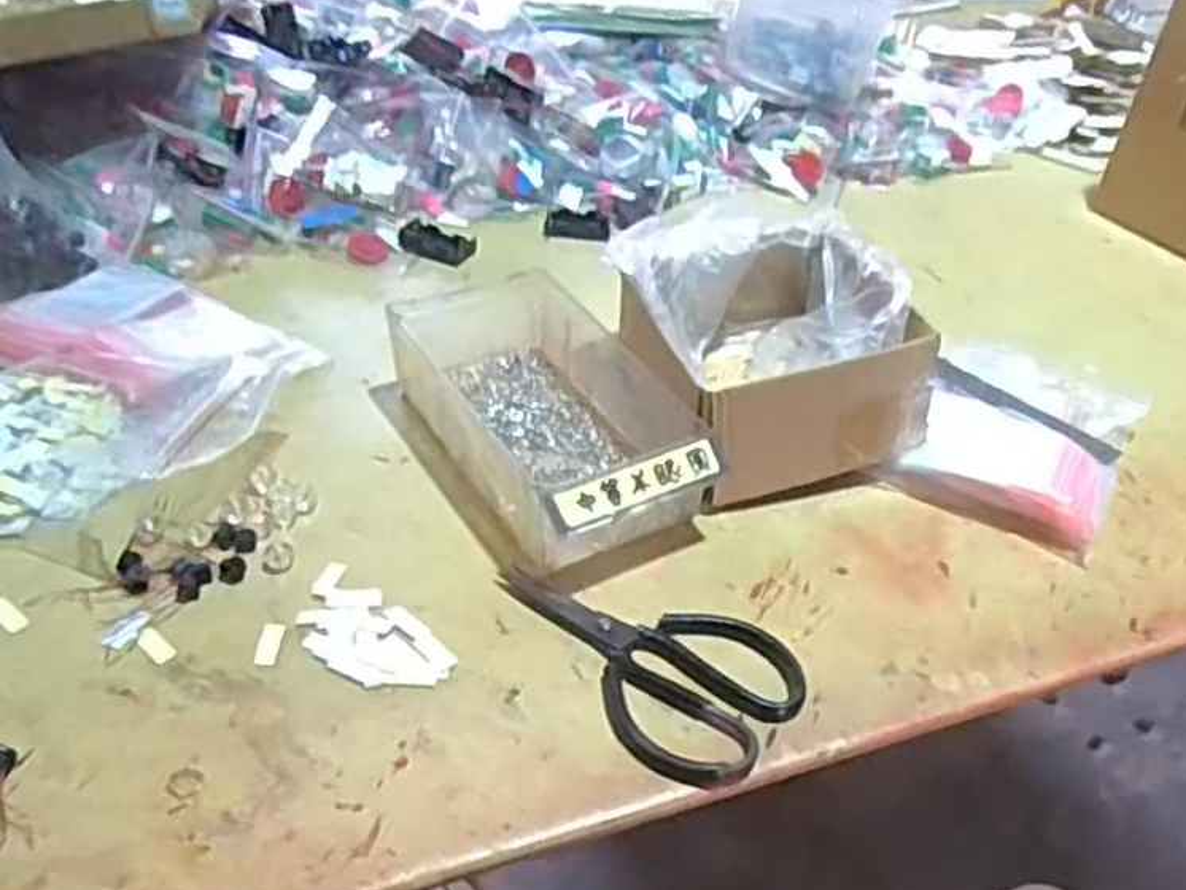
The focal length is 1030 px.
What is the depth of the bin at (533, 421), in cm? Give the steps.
Endpoints: (459, 290), (645, 538)
True size ≈ 20.8 cm
Apparent size = √((645 - 459)² + (538 - 290)²) = 310 px
Distance from the camera = focal length × true size / apparent size = 1030 × 20.8 / 310 = 69.1 cm
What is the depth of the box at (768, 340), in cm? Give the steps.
Endpoints: (705, 195), (859, 475)
True size ≈ 22.7 cm
Apparent size = √((859 - 705)² + (475 - 195)²) = 320 px
Distance from the camera = focal length × true size / apparent size = 1030 × 22.7 / 320 = 73.1 cm
